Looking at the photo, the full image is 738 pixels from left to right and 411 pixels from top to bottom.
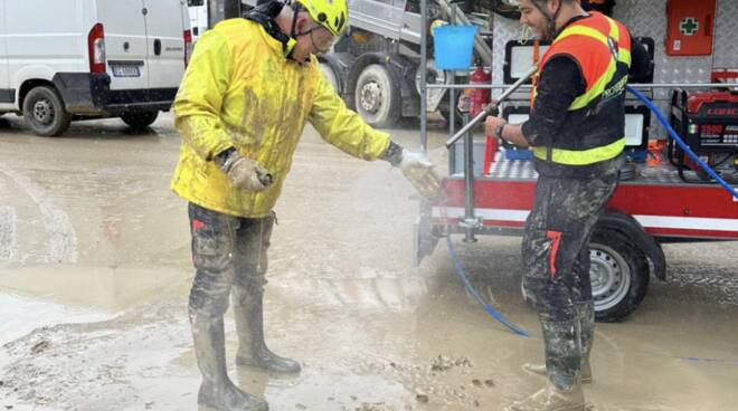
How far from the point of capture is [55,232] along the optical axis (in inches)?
258

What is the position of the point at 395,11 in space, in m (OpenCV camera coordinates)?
(0.40, -2.94, 12.05)

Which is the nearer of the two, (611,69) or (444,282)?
(611,69)

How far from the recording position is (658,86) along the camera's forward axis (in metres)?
4.42

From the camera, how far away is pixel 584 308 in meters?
3.74

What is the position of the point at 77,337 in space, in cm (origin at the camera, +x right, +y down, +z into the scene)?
(-161, 73, 439)

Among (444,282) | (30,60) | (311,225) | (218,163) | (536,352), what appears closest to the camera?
(218,163)

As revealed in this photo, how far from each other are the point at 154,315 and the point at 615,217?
9.01 ft

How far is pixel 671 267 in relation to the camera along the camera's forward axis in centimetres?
584

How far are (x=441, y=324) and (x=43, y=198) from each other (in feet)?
15.8

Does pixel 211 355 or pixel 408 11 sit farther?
pixel 408 11

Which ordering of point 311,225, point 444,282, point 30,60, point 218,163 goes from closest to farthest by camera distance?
point 218,163 < point 444,282 < point 311,225 < point 30,60

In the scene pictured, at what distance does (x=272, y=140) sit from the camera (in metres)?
3.42

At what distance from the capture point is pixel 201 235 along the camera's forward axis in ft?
11.2

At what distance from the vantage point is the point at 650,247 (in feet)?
14.4

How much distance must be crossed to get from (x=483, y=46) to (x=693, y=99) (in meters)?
2.15

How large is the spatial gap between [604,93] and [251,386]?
6.97ft

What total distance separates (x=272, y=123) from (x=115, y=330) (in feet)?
6.10

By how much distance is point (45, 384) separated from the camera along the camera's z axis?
3818mm

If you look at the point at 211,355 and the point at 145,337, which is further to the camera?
the point at 145,337

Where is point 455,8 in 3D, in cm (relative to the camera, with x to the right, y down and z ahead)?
(66, -150, 605)

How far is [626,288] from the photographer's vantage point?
15.0ft

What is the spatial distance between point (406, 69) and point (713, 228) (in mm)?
8226
